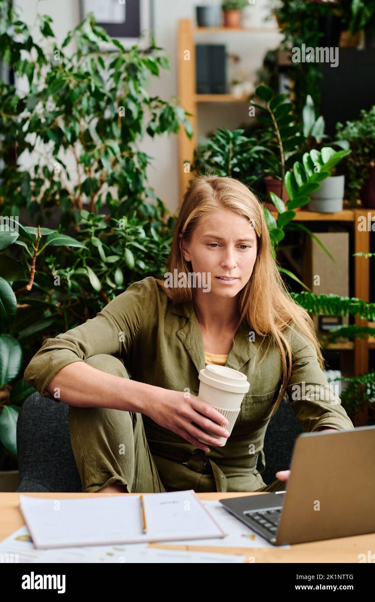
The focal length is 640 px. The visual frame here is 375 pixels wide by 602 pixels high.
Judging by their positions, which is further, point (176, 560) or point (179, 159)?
point (179, 159)

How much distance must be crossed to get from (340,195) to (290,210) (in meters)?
0.53

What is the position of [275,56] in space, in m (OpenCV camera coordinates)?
(0.49, -1.36, 3.56)

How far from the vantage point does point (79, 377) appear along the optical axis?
4.15ft

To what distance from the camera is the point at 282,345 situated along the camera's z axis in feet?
4.88

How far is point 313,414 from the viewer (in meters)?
1.34

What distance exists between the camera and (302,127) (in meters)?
2.62

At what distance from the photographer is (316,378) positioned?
141 cm

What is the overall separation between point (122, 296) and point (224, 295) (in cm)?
27

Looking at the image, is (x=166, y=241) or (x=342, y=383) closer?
(x=166, y=241)

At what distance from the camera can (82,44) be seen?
243 centimetres

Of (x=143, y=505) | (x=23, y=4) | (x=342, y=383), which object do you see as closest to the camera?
(x=143, y=505)

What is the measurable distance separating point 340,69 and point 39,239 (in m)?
1.59

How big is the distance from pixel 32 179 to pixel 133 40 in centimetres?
227

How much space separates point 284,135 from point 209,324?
1.05 metres

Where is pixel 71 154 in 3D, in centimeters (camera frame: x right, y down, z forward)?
(-78, -99, 431)

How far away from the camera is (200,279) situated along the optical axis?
1.50 m

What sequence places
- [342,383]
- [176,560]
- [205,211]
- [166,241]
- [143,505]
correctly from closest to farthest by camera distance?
[176,560] → [143,505] → [205,211] → [166,241] → [342,383]

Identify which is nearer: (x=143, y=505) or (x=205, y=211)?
(x=143, y=505)

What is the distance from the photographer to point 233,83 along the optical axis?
14.0 ft

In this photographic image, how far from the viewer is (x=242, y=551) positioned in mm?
864

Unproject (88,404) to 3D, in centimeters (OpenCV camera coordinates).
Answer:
(-19, 20, 124)
